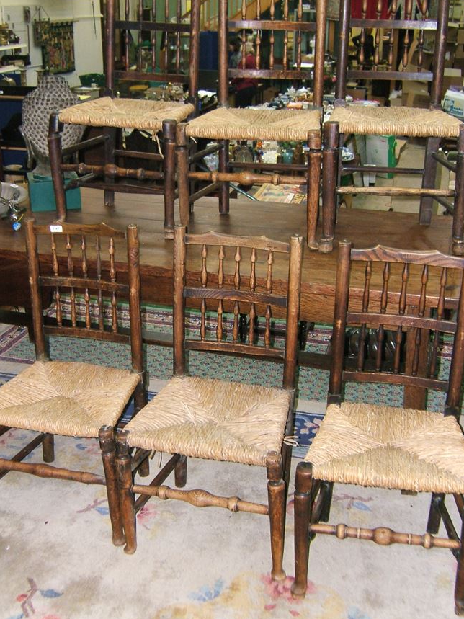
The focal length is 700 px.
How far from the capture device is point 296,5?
11.0m

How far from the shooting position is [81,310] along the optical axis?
3.72 metres

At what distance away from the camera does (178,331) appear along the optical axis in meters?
2.14

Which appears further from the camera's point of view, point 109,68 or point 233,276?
point 109,68

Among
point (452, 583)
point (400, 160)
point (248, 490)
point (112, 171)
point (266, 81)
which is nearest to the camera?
point (452, 583)

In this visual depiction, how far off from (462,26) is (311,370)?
10.1 metres

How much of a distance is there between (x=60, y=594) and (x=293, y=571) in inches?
25.2

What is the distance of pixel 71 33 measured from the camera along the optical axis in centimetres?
1026

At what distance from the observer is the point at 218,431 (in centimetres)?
189

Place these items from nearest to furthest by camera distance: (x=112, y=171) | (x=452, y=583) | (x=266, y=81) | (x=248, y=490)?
(x=452, y=583)
(x=248, y=490)
(x=112, y=171)
(x=266, y=81)

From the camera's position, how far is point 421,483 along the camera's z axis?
1.69m

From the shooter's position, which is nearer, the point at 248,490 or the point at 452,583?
the point at 452,583

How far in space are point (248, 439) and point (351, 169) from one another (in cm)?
128

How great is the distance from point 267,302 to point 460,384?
0.58 metres

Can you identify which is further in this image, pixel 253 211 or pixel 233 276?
pixel 253 211

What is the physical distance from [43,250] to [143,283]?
0.42 m

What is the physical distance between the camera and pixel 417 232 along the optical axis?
2717 millimetres

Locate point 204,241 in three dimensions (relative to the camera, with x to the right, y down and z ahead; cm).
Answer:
(-8, -20, 201)

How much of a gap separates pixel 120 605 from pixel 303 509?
0.56m

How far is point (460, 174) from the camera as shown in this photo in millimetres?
2358

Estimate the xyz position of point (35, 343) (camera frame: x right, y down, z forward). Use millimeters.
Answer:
(-627, 107, 2247)

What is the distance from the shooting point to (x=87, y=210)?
3.04 meters

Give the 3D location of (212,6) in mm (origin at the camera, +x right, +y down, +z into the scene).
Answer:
(-336, -5126, 11587)
